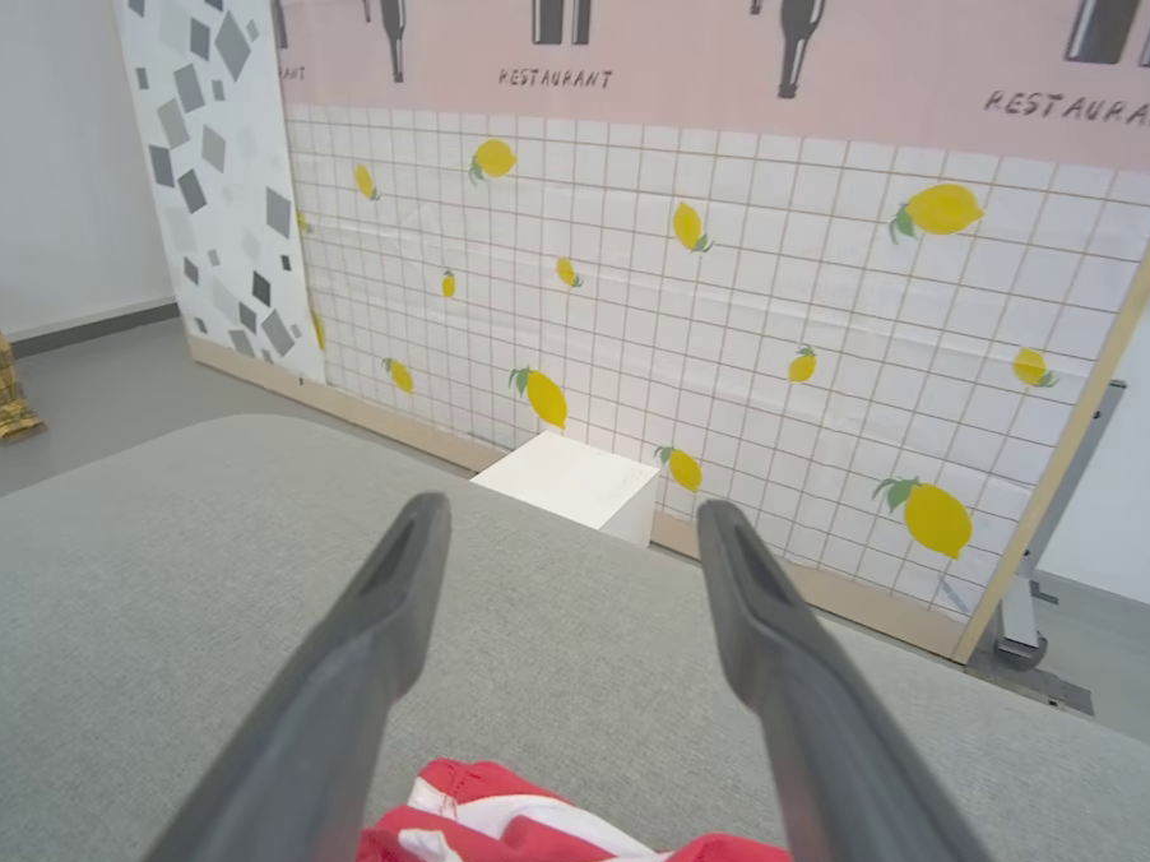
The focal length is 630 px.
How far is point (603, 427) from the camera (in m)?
1.014
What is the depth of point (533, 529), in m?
0.467
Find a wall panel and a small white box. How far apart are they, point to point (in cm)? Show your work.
Wall panel: pixel (754, 293), depth ≈ 79.9 cm
Small white box: pixel (569, 490), depth ≈ 92.5 cm
Gap in the image plane ≈ 34.3 cm
Depth gap = 92.5 − 79.9 = 12.6 cm
Straight-line distance = √(gap in the image plane² + depth gap²) = √(34.3² + 12.6²) = 36.5 cm
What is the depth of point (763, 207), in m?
0.754
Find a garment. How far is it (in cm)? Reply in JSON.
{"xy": [550, 854], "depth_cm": 21.8}
